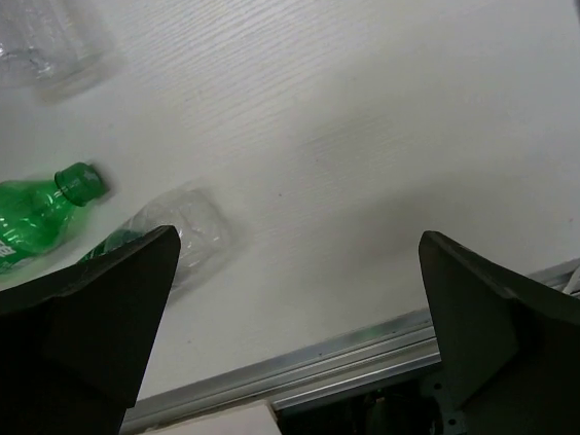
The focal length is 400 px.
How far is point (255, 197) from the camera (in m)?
0.324
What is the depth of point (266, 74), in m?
0.299
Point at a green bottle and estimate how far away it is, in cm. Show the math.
Location: (32, 214)
Edges: (24, 179), (54, 245)
Size in the image = √((54 - 24)² + (245 - 179)²) = 72 px
Real size ≈ 5.5 cm
Depth = focal length × real size / size in the image = 400 × 5.5 / 72 = 30.6 cm
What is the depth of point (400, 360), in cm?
34.7
